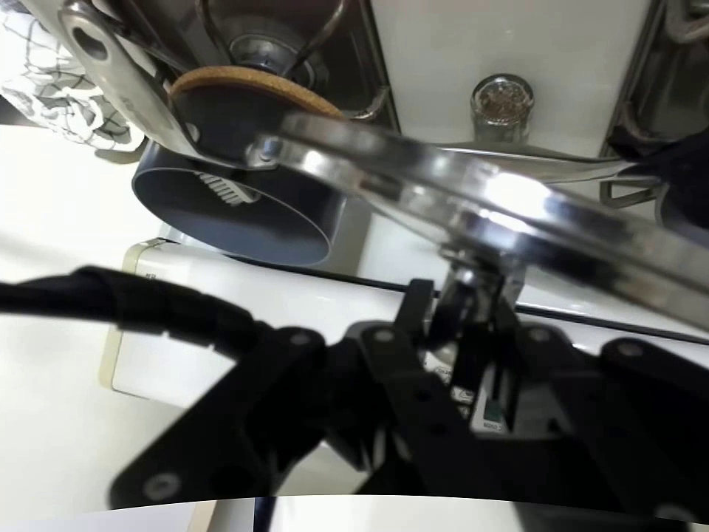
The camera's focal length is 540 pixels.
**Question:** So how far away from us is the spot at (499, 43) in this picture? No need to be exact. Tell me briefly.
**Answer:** I'd estimate 381 mm.

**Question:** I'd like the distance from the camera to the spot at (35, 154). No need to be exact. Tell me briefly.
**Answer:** Depth: 1189 mm.

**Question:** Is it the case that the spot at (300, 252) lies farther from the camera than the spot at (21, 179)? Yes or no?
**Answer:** No

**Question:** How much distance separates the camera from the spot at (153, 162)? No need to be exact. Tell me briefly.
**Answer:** About 417 mm from the camera.

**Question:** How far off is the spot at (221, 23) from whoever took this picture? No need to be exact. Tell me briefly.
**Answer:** Approximately 428 mm.

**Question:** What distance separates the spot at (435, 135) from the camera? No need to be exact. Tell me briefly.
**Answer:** 495 mm or so.

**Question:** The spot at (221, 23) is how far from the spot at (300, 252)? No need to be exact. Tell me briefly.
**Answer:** roughly 193 mm

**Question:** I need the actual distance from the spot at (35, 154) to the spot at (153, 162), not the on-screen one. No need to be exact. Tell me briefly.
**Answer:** Around 961 mm, point to point.

